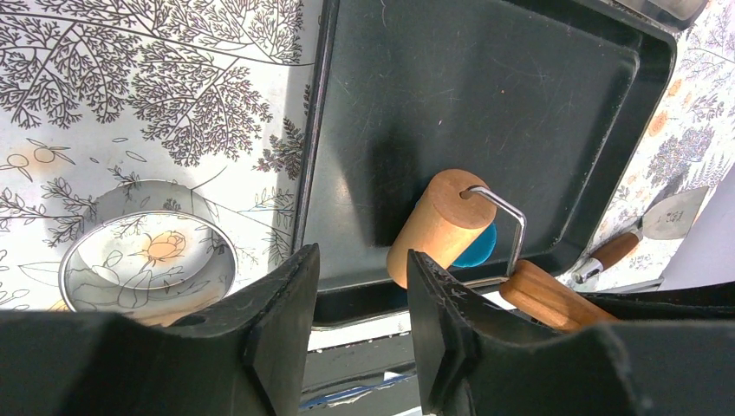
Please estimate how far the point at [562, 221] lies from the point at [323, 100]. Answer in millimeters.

319 mm

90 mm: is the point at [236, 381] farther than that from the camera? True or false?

False

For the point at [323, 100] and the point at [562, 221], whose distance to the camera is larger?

The point at [562, 221]

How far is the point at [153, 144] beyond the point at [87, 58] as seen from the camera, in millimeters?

26 mm

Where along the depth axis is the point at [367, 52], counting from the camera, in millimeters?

207 mm

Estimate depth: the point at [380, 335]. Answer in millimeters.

335 mm

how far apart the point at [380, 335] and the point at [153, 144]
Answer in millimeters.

243 mm

